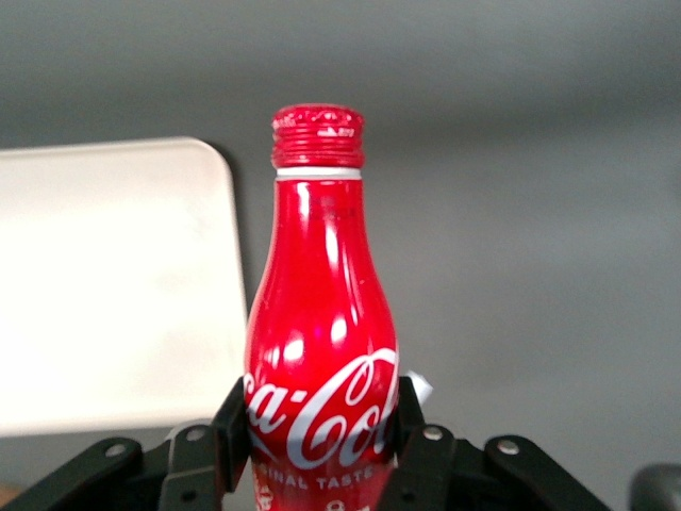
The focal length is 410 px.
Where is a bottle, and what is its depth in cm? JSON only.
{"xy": [320, 378], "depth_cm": 11.1}
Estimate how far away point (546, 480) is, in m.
0.09
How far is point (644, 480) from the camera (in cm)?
42.9
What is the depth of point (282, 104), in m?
0.36
